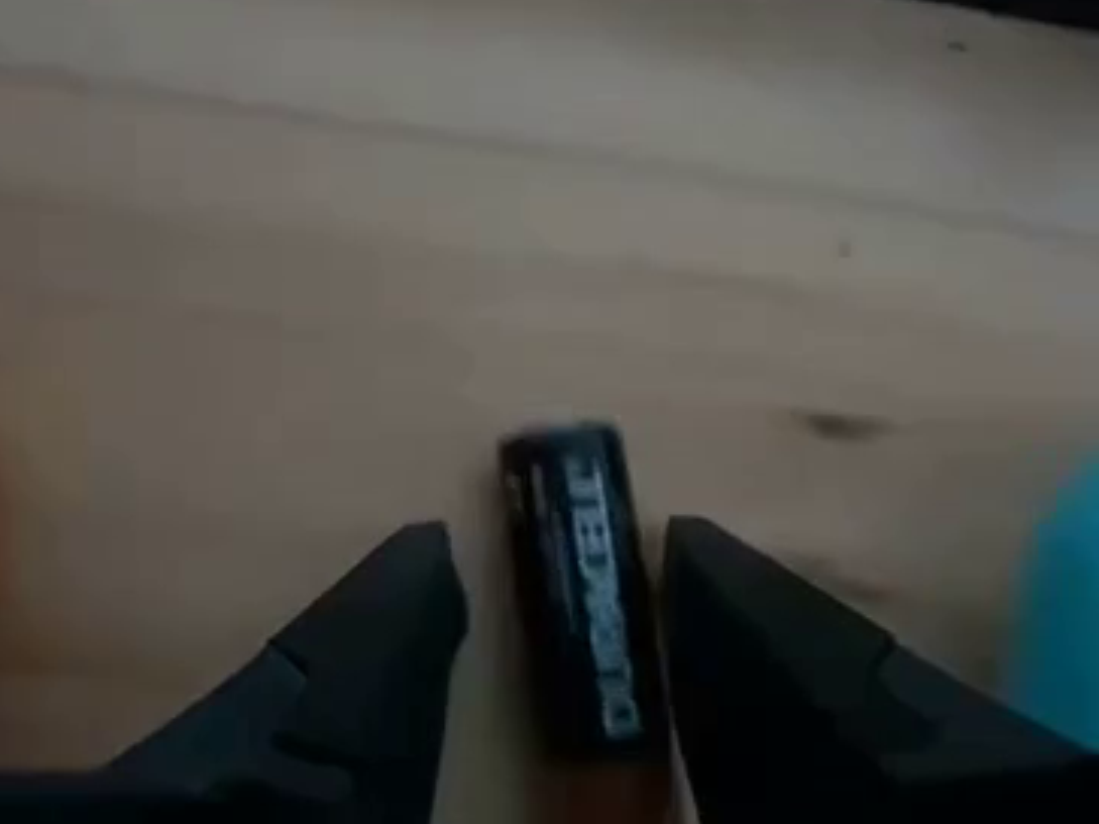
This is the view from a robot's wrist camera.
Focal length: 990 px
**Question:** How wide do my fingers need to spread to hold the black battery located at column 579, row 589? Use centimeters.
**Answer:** Around 1.3 centimeters.

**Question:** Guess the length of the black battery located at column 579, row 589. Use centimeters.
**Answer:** Around 3.2 centimeters.

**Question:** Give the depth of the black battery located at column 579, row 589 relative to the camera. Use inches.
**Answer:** Around 3.8 inches.

